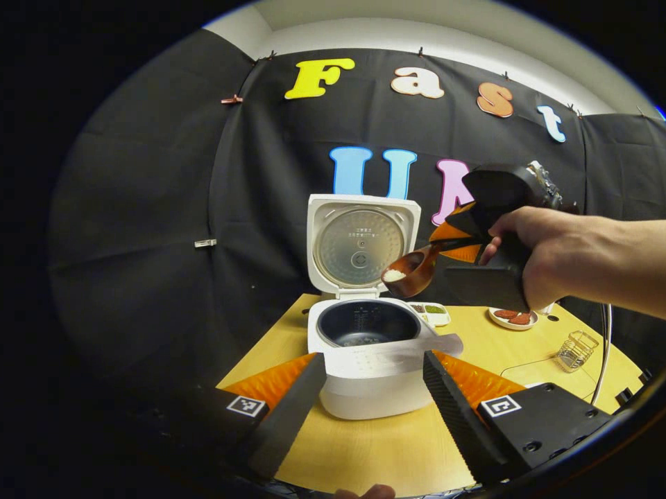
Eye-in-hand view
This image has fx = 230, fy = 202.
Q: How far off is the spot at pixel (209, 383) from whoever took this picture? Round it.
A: 75 centimetres
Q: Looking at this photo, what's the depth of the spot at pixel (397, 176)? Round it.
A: 77 centimetres
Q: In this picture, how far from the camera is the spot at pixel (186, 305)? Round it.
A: 74 centimetres
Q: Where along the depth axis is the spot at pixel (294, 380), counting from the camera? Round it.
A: 10 centimetres
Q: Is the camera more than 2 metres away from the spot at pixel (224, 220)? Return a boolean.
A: false
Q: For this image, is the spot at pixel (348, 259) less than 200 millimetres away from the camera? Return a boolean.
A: false
